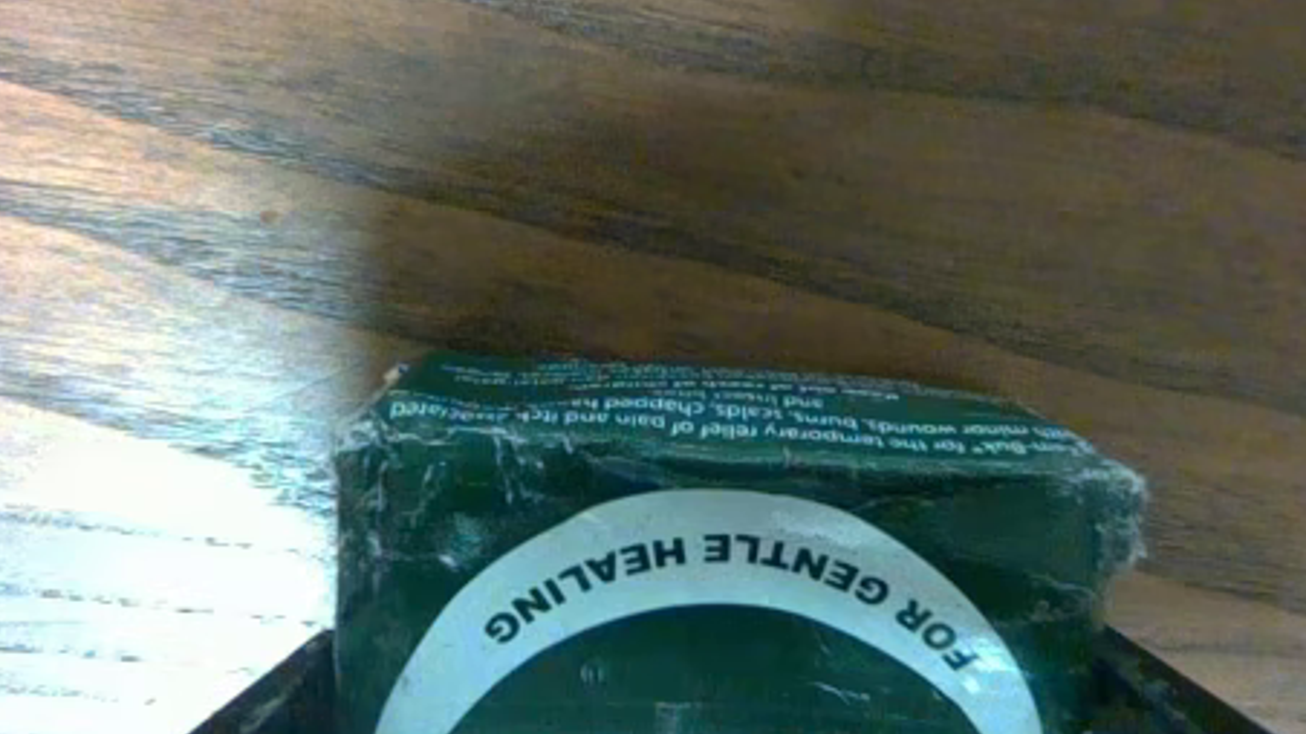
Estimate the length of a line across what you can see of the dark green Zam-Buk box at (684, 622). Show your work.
Actual size ≈ 6.0 cm
Endpoints: (339, 617), (1099, 629)
Apparent size = √((1099 − 339)² + (629 − 617)²) = 760 px
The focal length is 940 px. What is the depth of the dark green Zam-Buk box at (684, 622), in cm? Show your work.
Depth = focal length × actual size / apparent size = 940 × 6.0 / 760 = 7.4 cm
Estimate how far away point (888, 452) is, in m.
0.07
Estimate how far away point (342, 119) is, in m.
0.09
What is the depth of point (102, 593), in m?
0.10
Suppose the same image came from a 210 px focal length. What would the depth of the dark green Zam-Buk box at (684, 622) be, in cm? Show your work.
Depth = focal length × actual size / apparent size = 210 × 6.0 / 760 = 1.7 cm
